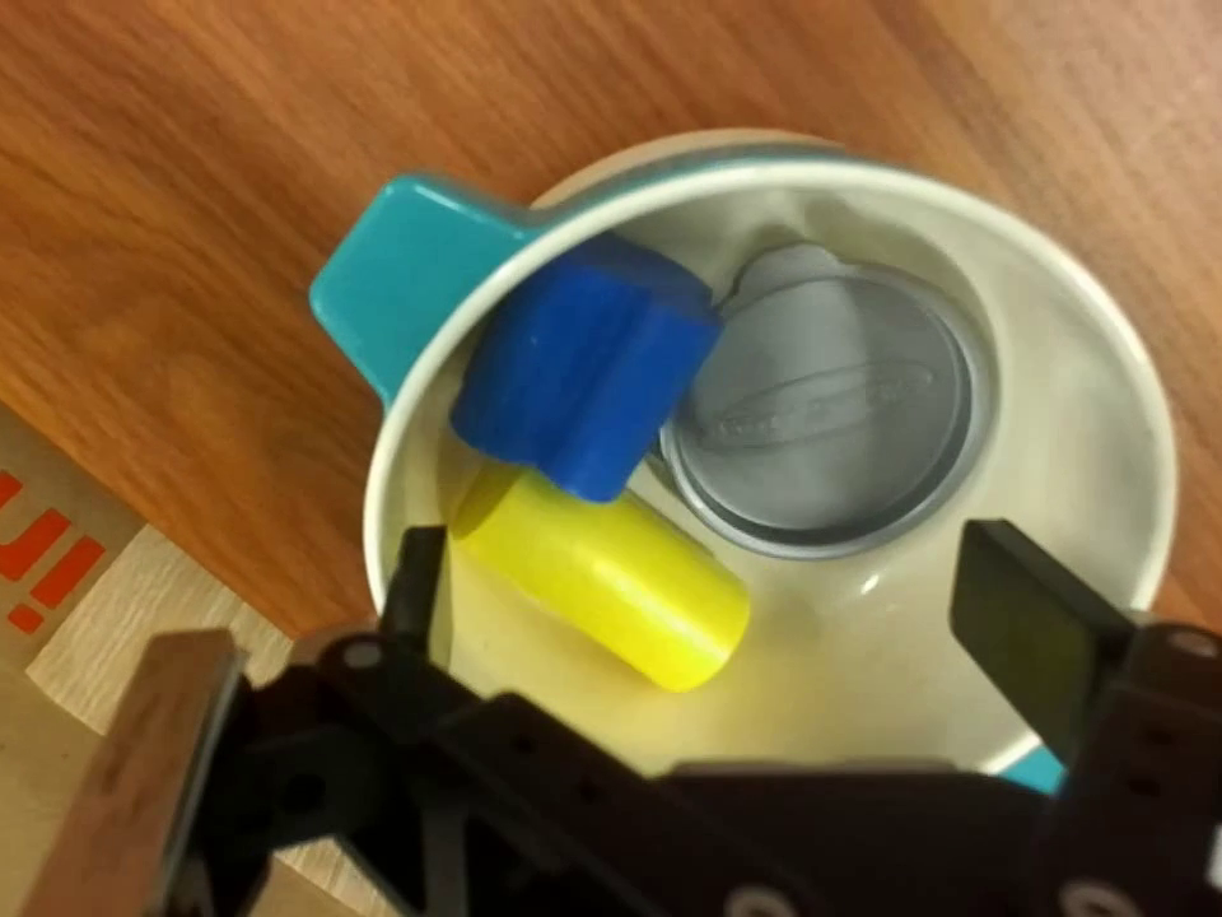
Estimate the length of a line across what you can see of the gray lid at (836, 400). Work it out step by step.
Real size ~ 6.5 cm
Edge pixels: (768, 553), (895, 271)
Size in the image = sqrt((895 - 768)**2 + (553 - 271)**2) = 309 px
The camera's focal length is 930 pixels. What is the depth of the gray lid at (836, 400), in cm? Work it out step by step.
Depth = focal length * real size / size in the image = 930 * 6.5 / 309 = 19.6 cm
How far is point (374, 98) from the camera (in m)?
0.182
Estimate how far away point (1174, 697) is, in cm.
10.0
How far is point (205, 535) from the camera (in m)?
0.230
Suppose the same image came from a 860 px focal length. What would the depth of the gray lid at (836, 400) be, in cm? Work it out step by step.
Depth = focal length * real size / size in the image = 860 * 6.5 / 309 = 18.1 cm
